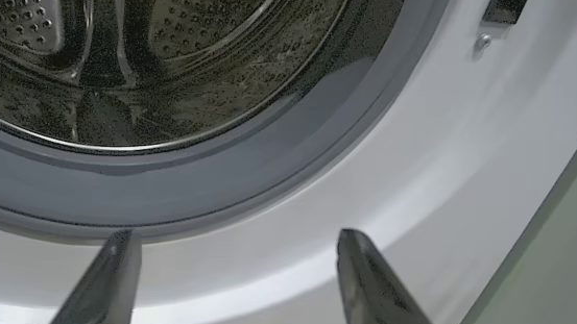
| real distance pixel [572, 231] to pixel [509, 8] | 21.8 cm |
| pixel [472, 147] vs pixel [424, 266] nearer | pixel [472, 147] |
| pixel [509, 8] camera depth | 29.8 cm |
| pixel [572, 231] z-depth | 42.7 cm |
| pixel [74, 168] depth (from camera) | 33.3 cm |
